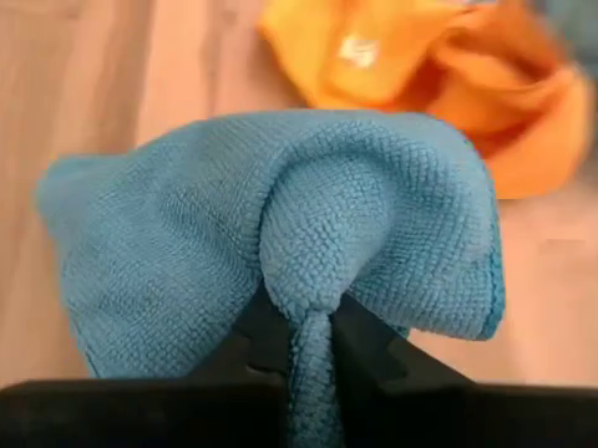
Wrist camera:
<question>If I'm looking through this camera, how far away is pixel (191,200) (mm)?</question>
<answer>roughly 120 millimetres</answer>
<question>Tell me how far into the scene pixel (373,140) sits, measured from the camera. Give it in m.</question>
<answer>roughly 0.100 metres</answer>
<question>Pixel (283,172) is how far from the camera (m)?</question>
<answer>roughly 0.104 metres</answer>
